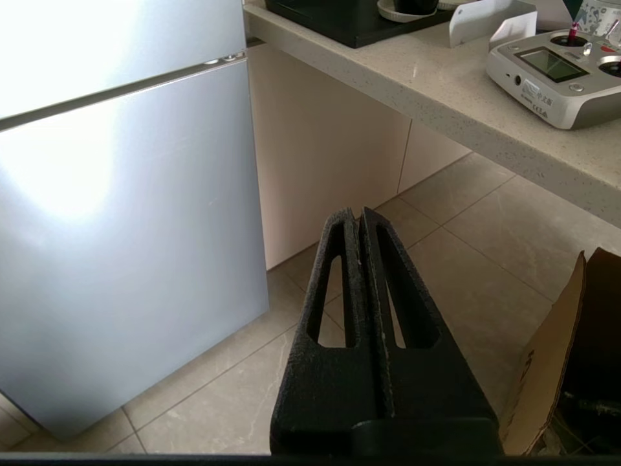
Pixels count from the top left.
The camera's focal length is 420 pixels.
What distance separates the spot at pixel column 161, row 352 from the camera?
Depth: 41.5 in.
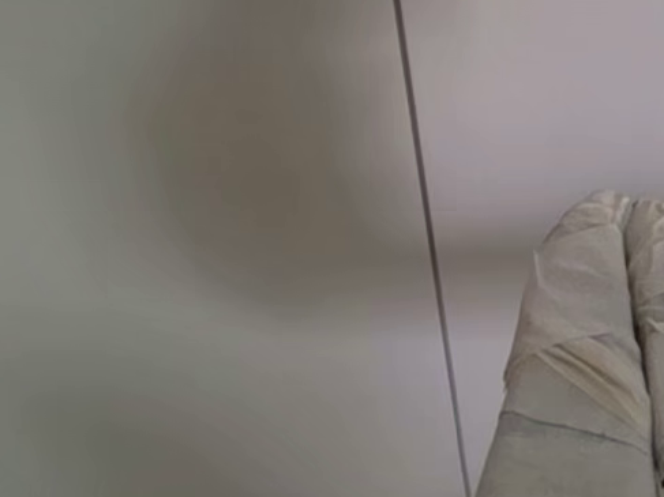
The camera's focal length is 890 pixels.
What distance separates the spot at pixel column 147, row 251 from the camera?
Depth: 27.5 in.
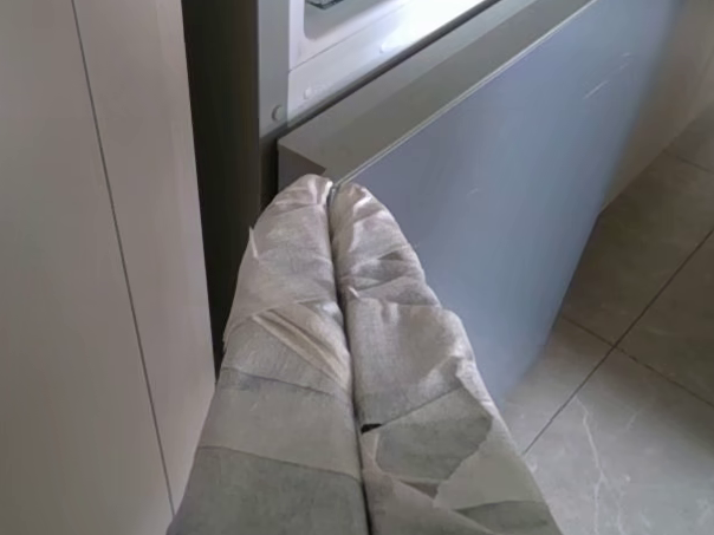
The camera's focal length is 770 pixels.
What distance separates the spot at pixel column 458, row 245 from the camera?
Depth: 27.8 in.
